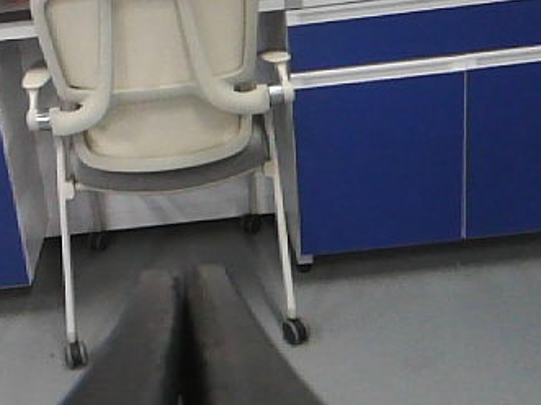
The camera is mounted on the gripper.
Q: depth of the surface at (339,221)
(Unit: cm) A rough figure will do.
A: Its depth is about 196 cm.
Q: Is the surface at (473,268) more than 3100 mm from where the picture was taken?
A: no
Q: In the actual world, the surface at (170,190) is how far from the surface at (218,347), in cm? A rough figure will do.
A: Best guess: 160 cm.
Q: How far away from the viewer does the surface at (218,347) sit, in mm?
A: Looks like 93 mm.
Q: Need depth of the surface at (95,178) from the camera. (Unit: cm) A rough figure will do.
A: About 167 cm.
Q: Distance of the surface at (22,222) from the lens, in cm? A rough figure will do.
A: Approximately 185 cm.
